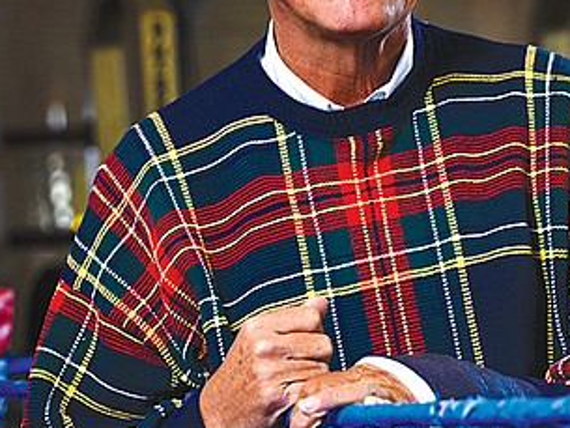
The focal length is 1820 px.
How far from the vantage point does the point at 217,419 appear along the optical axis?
1167 millimetres

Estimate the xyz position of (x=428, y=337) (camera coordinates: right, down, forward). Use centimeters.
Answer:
(10, 9, 126)

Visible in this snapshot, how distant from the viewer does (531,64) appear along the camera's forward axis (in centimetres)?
131

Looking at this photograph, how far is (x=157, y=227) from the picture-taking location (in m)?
1.30

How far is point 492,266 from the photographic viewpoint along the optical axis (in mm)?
1256

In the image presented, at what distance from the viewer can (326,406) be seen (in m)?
1.13

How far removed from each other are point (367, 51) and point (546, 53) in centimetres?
13

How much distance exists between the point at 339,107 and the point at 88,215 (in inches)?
8.0

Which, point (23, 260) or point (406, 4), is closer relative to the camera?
point (406, 4)

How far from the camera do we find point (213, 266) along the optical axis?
4.23 ft

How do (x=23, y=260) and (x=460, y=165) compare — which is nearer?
(x=460, y=165)

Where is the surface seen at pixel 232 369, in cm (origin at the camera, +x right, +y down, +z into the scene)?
(-3, 10, 115)

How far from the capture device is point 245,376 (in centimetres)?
114

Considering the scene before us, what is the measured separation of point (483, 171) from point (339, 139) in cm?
10

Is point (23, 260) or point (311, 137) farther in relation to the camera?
point (23, 260)

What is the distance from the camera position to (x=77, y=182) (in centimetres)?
510

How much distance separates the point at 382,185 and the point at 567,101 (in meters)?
0.15

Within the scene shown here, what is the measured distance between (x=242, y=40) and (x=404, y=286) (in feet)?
13.3

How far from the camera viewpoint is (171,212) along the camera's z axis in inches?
51.3

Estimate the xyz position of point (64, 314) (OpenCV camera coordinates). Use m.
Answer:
(-0.16, 0.07, 1.32)

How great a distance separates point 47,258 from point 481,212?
3.90 meters
